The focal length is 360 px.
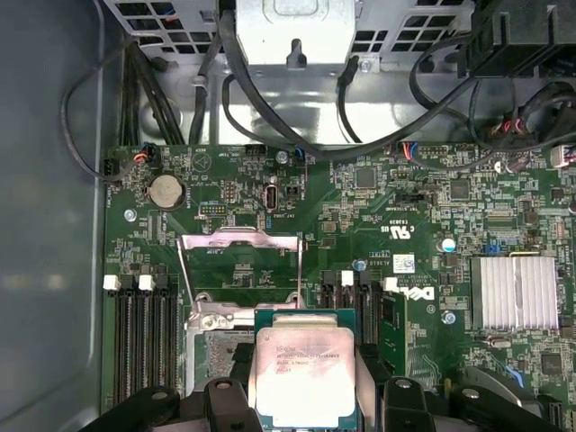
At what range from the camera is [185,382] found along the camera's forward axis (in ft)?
0.700

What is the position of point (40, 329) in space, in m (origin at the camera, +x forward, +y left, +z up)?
(0.167, 0.116, -0.052)

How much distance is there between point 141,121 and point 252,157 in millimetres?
84

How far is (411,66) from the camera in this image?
24.3cm

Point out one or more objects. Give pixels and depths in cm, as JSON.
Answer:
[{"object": "ribbed silver heatsink", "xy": [513, 292], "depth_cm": 20.5}]

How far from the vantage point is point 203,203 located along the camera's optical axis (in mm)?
221

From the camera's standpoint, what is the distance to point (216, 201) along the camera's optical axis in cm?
22.1

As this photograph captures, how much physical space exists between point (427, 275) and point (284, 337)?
4.21 inches

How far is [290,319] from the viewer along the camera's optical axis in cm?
16.0

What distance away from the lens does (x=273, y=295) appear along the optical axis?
0.217 metres

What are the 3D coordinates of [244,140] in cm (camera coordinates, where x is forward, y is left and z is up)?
(23.6, 2.7, 5.2)

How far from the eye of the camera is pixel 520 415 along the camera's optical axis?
0.095 metres

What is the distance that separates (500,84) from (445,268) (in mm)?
125

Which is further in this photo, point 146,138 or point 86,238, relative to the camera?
point 146,138

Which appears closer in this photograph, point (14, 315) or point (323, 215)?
point (14, 315)

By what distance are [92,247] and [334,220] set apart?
146 millimetres

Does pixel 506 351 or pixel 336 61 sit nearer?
pixel 336 61

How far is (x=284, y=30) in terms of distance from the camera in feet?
0.470
